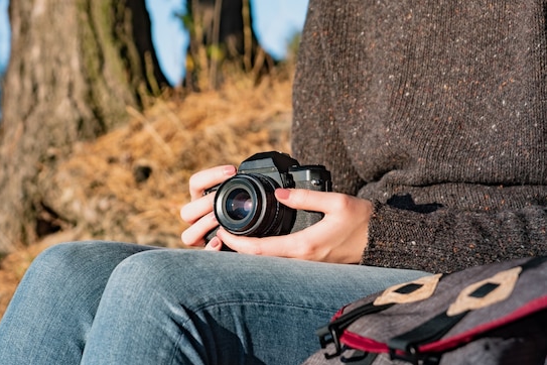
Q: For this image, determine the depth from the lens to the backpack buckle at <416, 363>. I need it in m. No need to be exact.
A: About 0.88 meters from the camera.
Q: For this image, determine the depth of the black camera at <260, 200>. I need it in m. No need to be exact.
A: About 1.14 meters from the camera.
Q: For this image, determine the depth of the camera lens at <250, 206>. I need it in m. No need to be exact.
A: About 1.15 meters from the camera.
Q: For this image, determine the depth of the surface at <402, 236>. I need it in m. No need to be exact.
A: About 1.12 meters from the camera.
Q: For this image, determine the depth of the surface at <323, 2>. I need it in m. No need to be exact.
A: About 1.39 meters from the camera.
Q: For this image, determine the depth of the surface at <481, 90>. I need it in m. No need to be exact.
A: About 1.22 meters from the camera.
